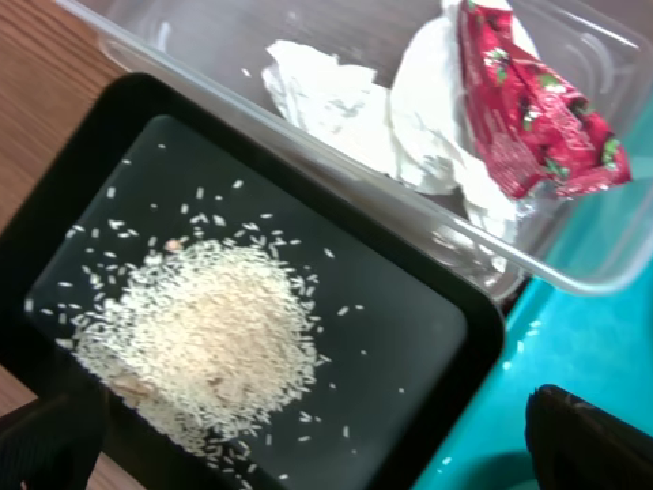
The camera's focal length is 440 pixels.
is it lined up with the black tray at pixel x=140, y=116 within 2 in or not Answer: no
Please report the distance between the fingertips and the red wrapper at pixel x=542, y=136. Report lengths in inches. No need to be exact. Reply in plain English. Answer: Roughly 7 in.
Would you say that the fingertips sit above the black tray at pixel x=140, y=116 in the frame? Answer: No.
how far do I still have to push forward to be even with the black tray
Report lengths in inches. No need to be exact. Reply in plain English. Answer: 9 in or so.
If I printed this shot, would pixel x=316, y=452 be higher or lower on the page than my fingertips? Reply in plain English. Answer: Pixel x=316, y=452 is lower in the shot.
